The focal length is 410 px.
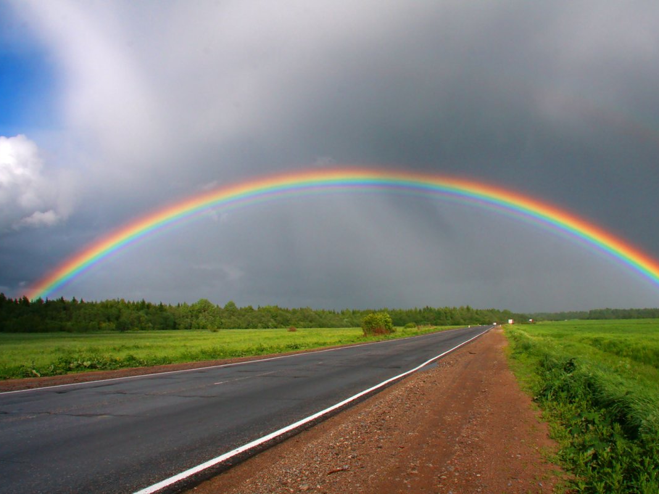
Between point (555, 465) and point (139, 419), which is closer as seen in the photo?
point (555, 465)

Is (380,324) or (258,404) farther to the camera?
(380,324)

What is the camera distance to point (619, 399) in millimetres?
7702

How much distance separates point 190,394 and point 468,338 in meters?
46.2

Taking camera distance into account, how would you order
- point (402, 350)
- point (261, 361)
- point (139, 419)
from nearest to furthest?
1. point (139, 419)
2. point (261, 361)
3. point (402, 350)

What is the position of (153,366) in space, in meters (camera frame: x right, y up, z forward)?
(-8.89, -6.12, 21.00)

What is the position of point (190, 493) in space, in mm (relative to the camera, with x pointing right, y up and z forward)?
(-1572, -2808, 4672)

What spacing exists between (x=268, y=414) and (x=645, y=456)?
21.7 ft

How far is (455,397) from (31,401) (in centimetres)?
1136

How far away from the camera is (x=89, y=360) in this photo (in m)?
20.3

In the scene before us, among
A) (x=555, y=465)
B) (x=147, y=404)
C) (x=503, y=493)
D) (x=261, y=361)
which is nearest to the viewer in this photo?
(x=503, y=493)

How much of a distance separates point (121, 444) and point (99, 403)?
470 cm

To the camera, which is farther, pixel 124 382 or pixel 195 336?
pixel 195 336

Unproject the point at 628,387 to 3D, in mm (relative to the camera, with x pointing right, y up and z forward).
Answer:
(6963, -3293, 9290)

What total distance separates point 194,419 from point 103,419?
6.40 feet

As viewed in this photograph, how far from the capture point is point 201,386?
43.2ft

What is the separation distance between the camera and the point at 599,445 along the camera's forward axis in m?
5.78

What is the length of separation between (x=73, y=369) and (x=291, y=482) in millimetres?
18484

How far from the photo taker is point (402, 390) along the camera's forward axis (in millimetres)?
12445

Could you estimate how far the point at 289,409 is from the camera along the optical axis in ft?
31.0

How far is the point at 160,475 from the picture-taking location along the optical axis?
522cm

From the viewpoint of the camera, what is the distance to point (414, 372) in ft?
55.9

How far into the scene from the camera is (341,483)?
5.01m
